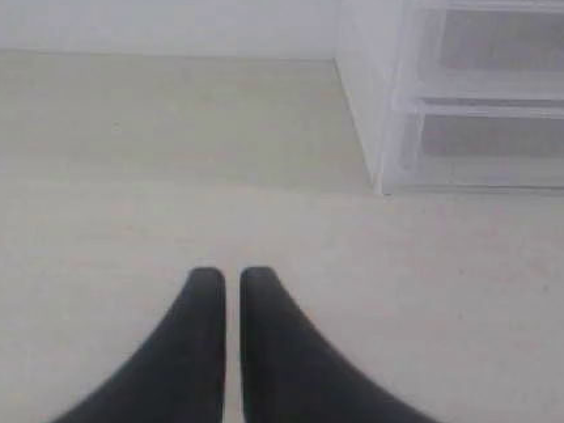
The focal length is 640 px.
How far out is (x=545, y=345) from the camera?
37.4 cm

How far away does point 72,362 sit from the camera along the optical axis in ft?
1.121

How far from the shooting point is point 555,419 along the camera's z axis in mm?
335

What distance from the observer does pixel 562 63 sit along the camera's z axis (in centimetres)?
43.9

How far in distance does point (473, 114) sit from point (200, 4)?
1.038 feet

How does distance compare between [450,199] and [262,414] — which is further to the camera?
[450,199]

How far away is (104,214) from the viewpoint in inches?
17.53

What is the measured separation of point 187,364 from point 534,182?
454mm

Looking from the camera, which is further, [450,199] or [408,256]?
[450,199]

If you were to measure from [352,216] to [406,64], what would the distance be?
0.110 m

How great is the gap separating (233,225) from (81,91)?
25.4 cm

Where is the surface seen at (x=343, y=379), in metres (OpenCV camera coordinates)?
(0.007, 0.019, 0.077)

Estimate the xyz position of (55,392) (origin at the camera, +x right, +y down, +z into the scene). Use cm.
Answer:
(-11.4, 9.1, 32.6)

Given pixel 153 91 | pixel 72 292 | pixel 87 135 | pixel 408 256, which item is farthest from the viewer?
pixel 153 91

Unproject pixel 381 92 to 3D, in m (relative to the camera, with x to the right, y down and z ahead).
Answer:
(0.072, -0.086, 0.468)

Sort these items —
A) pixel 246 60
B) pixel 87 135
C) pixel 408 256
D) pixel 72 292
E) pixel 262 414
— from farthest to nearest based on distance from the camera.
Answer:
pixel 246 60, pixel 87 135, pixel 408 256, pixel 72 292, pixel 262 414

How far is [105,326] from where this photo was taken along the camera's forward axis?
362mm

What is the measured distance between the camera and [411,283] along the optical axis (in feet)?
1.337

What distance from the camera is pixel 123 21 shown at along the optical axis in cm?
64.5

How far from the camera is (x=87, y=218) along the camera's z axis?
1.448 ft

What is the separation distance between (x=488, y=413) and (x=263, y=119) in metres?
0.318

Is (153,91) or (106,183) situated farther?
(153,91)

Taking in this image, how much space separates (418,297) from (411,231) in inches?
2.59
